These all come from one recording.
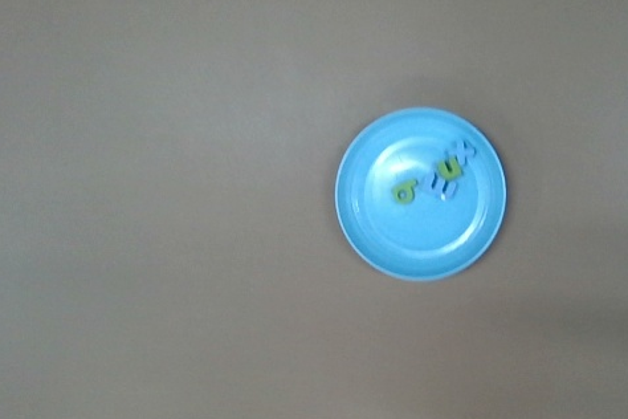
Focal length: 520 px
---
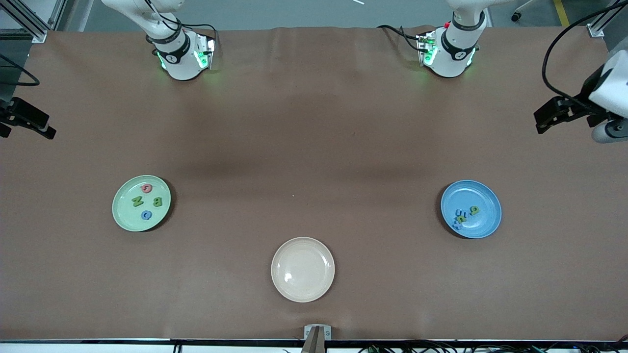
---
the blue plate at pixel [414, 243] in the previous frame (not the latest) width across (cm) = 20.0
